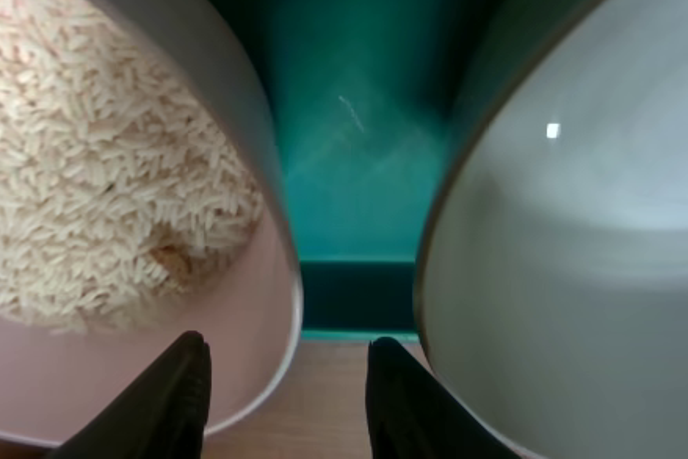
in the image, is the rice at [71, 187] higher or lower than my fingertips higher
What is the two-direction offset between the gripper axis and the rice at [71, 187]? 4.8 cm left, 2.0 cm up
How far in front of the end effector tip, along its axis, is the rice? about 3.1 cm
